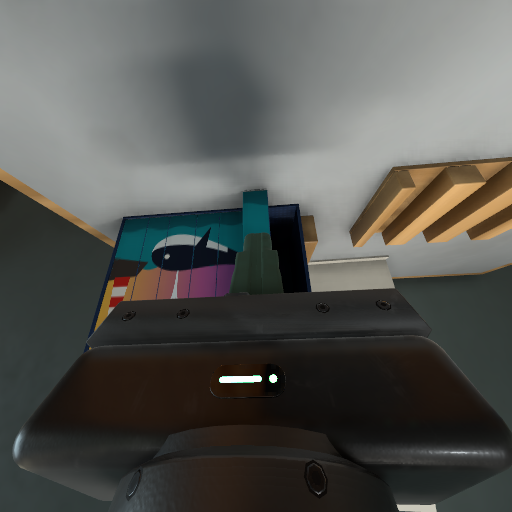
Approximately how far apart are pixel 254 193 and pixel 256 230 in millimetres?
45

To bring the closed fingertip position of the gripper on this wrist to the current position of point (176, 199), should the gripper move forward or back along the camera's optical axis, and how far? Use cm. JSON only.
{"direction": "forward", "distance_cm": 5.9}

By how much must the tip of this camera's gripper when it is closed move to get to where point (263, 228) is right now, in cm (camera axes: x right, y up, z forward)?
(0.5, 1.6, 2.4)

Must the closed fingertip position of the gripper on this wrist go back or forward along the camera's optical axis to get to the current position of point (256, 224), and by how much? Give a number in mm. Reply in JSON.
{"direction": "forward", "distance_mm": 27}

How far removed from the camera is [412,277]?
533mm

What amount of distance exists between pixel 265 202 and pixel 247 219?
0.087 ft

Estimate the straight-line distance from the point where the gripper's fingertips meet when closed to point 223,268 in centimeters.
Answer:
6.3

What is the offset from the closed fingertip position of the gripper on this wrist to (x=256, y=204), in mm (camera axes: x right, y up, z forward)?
(-1, 42, 36)

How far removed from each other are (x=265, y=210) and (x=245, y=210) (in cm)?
2.0

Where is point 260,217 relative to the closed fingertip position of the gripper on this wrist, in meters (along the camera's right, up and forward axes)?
(0.002, 0.027, 0.029)

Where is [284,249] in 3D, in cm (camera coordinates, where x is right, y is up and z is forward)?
(4.8, 1.1, 33.5)

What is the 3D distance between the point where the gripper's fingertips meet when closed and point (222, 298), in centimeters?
9.1

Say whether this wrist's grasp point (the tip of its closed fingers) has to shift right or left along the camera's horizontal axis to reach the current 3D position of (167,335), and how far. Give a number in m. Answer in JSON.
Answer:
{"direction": "left", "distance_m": 0.031}

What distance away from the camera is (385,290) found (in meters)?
0.074

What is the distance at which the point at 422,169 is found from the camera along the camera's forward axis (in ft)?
0.608

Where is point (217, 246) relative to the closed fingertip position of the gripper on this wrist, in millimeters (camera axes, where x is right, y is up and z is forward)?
(-45, 0, 57)

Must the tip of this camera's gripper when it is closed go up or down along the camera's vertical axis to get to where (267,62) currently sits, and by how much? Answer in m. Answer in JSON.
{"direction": "up", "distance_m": 0.104}

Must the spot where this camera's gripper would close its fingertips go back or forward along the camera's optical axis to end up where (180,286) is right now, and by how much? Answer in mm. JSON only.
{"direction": "forward", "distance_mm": 42}

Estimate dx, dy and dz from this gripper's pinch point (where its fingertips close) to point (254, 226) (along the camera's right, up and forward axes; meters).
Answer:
(-0.003, 0.018, 0.026)

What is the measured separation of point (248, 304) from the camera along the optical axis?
0.242 ft
